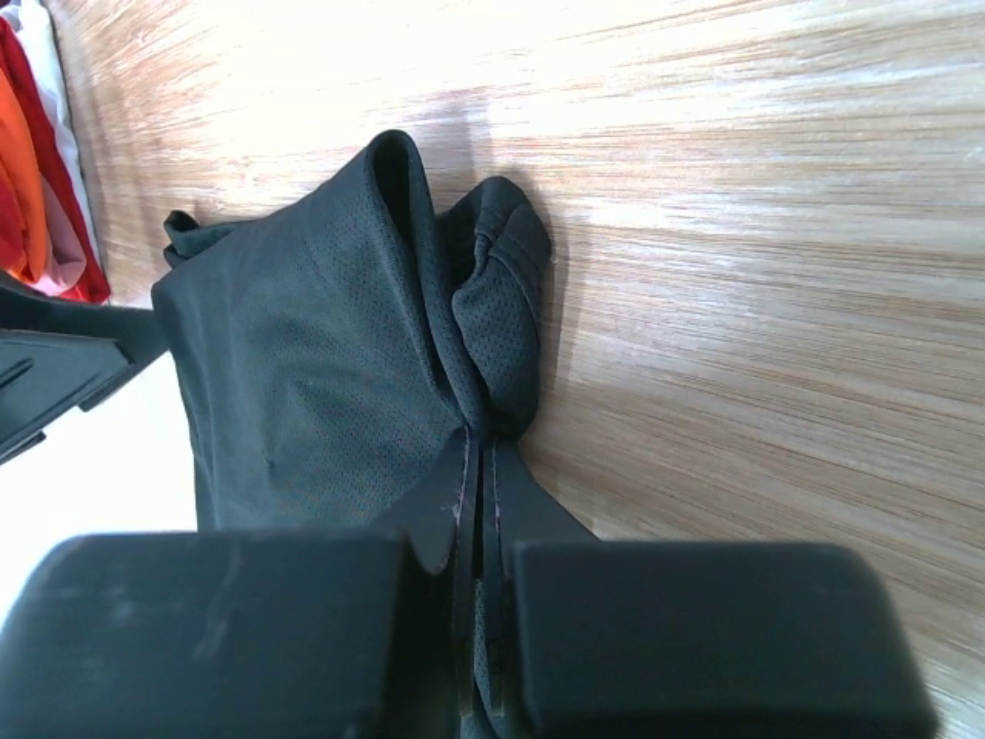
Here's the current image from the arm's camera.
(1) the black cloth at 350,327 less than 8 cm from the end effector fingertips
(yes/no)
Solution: Yes
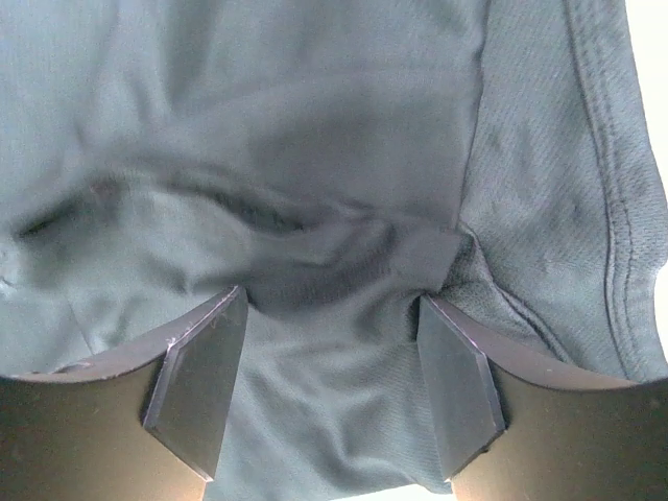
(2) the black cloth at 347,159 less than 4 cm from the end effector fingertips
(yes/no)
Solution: No
